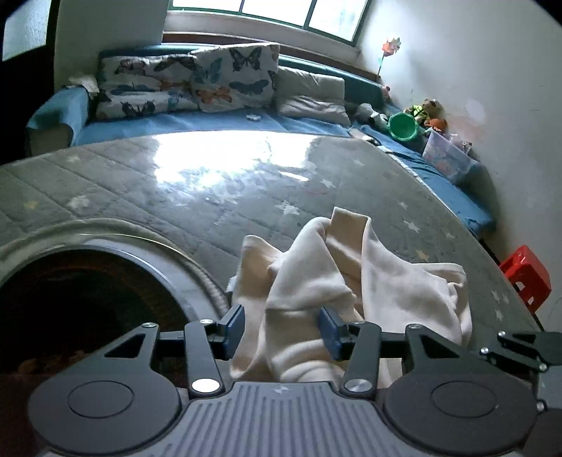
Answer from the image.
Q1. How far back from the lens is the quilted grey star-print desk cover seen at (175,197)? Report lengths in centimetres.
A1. 29.1

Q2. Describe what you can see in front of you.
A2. A crumpled pale cloth lies on a grey, star-patterned surface, just beyond the dark gripper parts at the bottom of the view. Behind it is a blue seat or bench with patterned cushions beneath a window. Toys, a clear plastic container and a red object are along the right side.

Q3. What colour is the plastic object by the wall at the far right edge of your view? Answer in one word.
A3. Red

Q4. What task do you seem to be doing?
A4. Handling a crumpled cloth, perhaps to fold it

